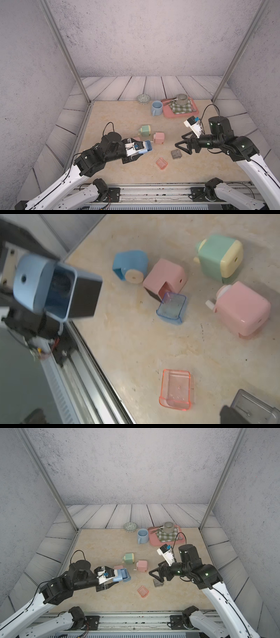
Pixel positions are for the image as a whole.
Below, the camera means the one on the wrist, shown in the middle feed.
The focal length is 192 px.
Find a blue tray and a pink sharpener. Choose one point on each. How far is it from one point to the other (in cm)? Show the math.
Blue tray: at (171, 305), depth ~ 43.8 cm
Pink sharpener: at (165, 276), depth ~ 41.3 cm
Offset in the image plane ~ 5.9 cm
Depth offset = 43.8 - 41.3 = 2.5 cm
Distance = sqrt(offset in the image plane**2 + depth offset**2) = sqrt(5.9**2 + 2.5**2) = 6.4 cm
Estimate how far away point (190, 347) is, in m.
0.386
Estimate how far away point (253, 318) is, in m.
0.289
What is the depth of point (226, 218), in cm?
46.8
